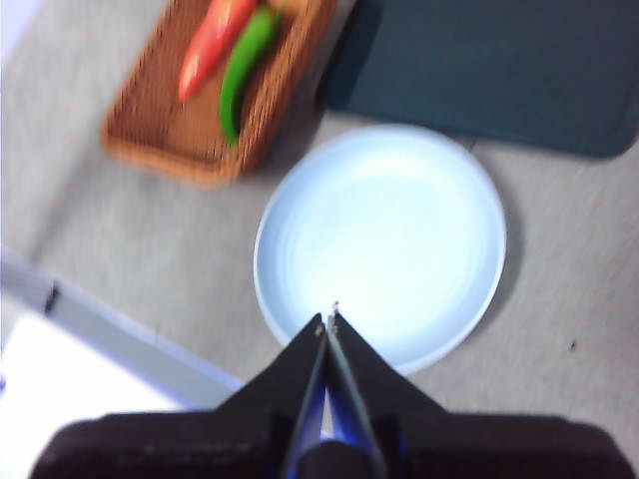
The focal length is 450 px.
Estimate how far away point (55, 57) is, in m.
0.664
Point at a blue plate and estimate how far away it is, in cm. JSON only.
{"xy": [379, 240], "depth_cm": 36.5}
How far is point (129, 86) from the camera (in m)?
0.464
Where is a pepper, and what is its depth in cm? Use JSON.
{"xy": [242, 68], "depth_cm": 45.4}
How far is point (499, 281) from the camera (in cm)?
32.0
